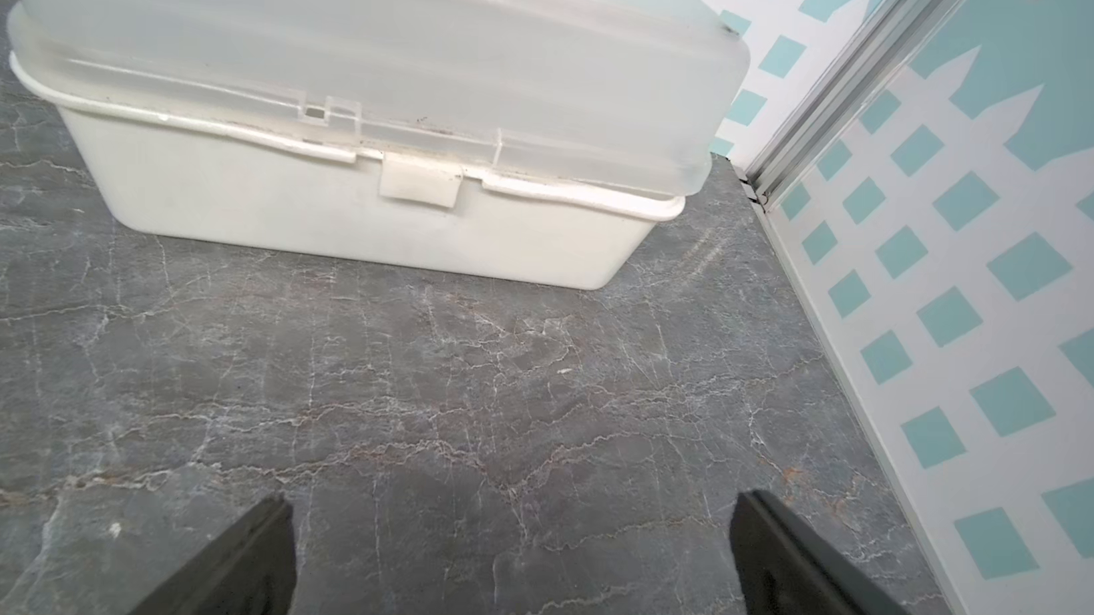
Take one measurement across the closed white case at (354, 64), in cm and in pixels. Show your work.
Real size ≈ 26.6 cm
Opposite edges: (7, 20), (726, 113)
Apparent size = √((726 − 7)² + (113 − 20)²) = 725 px
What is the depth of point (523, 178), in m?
0.206
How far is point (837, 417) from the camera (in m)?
0.278
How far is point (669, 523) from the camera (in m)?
0.197
